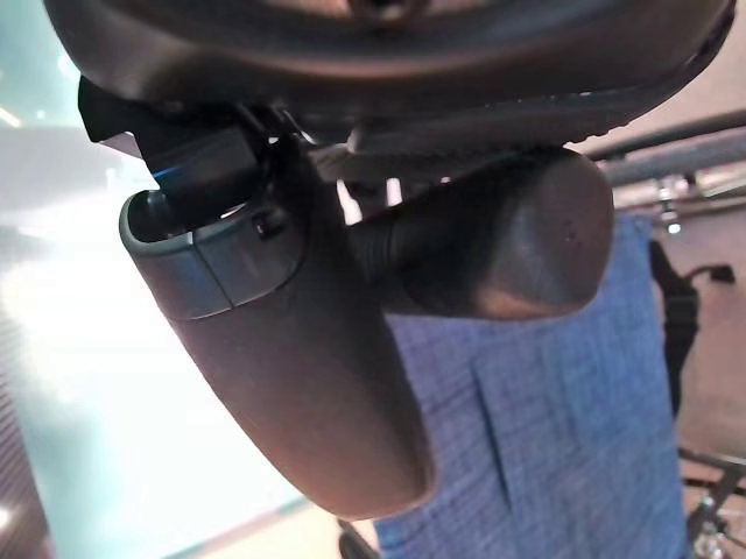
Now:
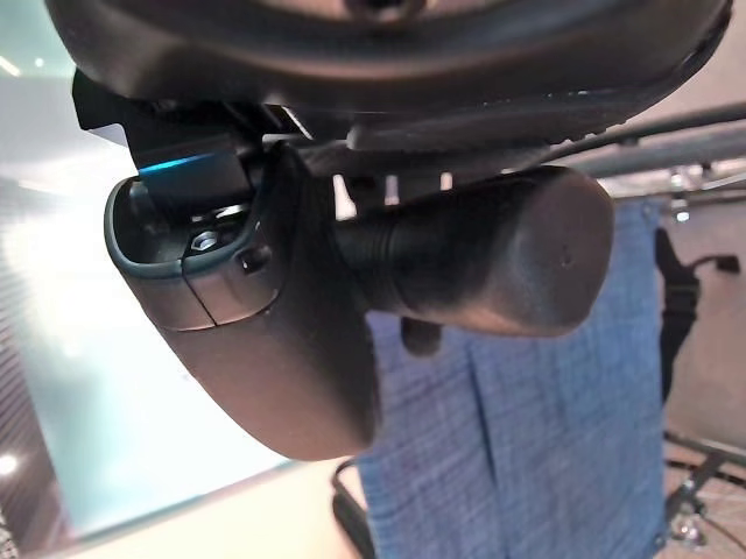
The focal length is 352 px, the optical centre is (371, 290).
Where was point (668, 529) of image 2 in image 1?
[692, 551]
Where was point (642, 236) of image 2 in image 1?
[637, 249]
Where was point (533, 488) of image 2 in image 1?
[549, 511]
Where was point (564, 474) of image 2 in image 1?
[580, 495]
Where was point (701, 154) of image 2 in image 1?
[688, 164]
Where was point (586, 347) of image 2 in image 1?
[591, 361]
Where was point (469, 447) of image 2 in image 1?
[480, 469]
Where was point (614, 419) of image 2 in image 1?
[627, 435]
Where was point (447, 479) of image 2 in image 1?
[459, 503]
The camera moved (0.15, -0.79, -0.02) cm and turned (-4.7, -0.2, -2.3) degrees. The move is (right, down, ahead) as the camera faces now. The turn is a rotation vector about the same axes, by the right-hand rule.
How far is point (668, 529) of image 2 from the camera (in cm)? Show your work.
In image 1: (692, 551)
Lens distortion: small
With the camera's turn undone = (692, 551) rotated by (4.7, 0.2, 2.3) degrees = (667, 521)
Disparity in y = 521 - 529 = -8 px, too small to triangulate
Estimated depth ≈ 47.0 cm
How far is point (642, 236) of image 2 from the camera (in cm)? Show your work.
In image 1: (637, 249)
Lens distortion: small
With the camera's turn undone = (637, 249) rotated by (4.7, 0.2, 2.3) degrees = (644, 230)
Disparity in y = 230 - 236 = -6 px, too small to triangulate
Estimated depth ≈ 44.3 cm
